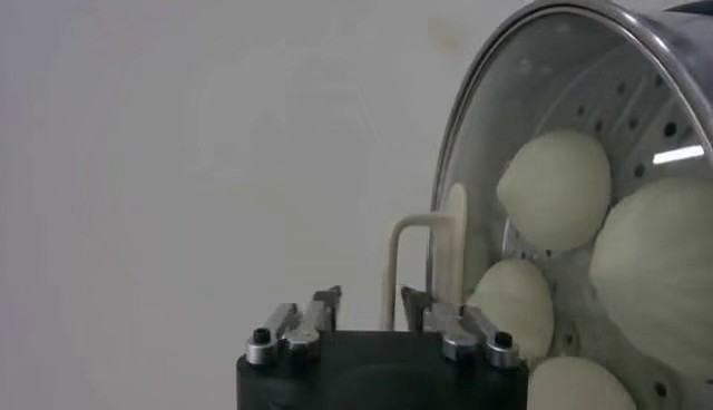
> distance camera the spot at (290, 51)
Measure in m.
about 0.525 metres
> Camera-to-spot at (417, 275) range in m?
about 0.523 metres
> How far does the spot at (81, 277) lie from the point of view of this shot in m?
about 0.496 metres
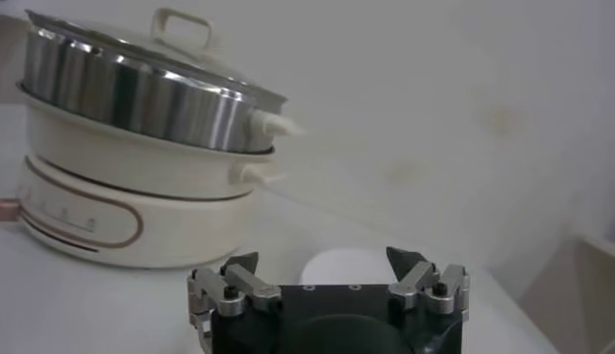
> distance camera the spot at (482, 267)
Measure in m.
about 0.723 metres
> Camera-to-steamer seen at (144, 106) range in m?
about 0.279 metres
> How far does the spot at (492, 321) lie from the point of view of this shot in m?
about 0.481 metres
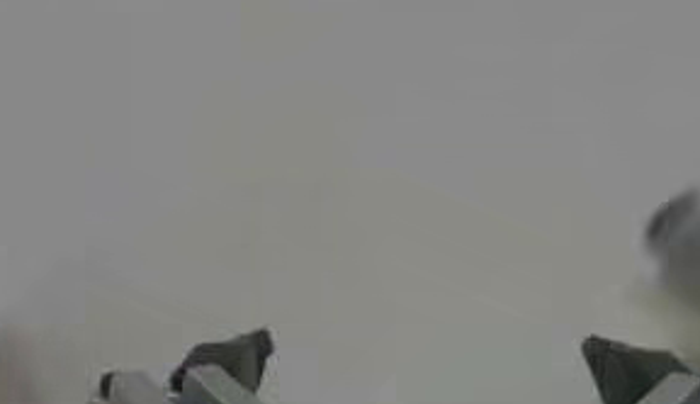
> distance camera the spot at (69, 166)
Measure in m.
about 0.663 metres
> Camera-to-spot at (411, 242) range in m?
about 0.658 metres
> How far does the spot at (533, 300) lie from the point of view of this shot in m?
about 0.661 metres
